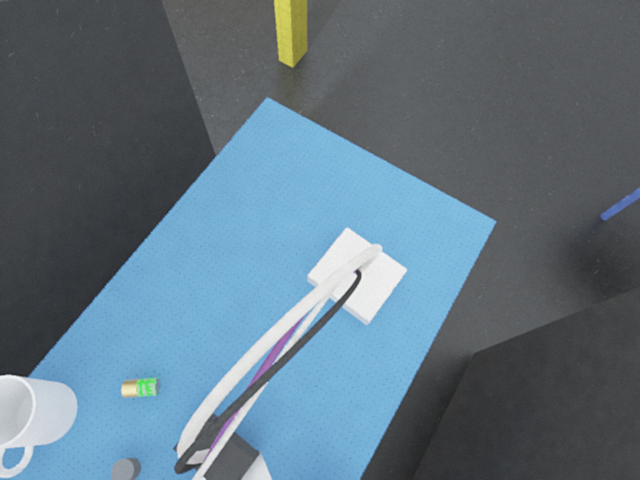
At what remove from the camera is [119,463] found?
0.629 meters

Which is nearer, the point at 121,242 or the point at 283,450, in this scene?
the point at 283,450

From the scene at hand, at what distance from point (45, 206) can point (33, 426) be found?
1.523 feet

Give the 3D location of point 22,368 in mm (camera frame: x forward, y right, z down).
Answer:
(1086, -728, 315)

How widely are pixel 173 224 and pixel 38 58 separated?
0.334 m

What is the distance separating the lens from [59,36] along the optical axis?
719mm

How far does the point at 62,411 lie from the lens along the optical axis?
2.105 feet

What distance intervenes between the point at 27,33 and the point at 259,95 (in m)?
1.293

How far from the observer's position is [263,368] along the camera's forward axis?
0.451m

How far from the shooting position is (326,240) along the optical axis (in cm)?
79.7

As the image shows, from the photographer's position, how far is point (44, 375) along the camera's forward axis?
2.296 ft

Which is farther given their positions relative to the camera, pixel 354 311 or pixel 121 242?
pixel 121 242

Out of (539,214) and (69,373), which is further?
(539,214)

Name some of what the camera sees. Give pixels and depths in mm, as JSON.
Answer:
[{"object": "cylinder", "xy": [126, 469], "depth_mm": 627}, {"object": "battery", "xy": [141, 387], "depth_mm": 672}]

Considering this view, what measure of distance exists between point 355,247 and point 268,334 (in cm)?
33.7

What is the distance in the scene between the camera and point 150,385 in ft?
2.210

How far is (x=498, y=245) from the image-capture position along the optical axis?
5.505 ft

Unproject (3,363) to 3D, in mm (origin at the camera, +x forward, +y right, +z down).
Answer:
(1015, -725, 283)
